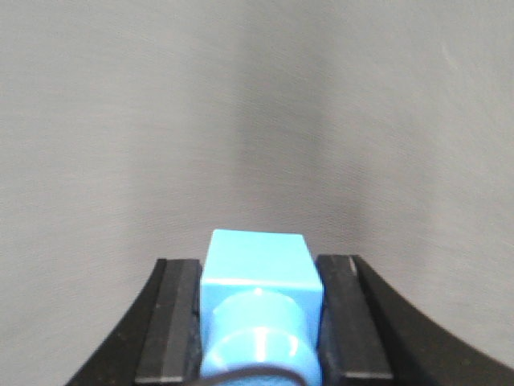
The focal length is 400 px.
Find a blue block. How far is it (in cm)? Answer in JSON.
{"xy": [261, 289], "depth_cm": 9.1}
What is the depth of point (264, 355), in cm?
7.8
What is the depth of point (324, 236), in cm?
23.8
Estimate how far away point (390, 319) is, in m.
0.081
